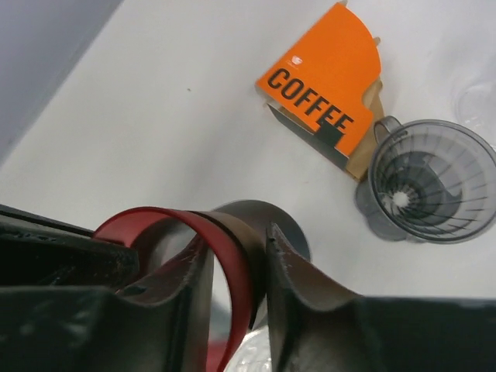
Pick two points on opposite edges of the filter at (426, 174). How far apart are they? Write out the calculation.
True size ≈ 10.3 cm
Edge pixels: (423, 240), (430, 120)
Apparent size = sqrt((430 - 423)^2 + (240 - 120)^2) = 120 px
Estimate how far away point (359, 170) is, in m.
0.32
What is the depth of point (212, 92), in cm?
38.9
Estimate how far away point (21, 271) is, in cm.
9.2
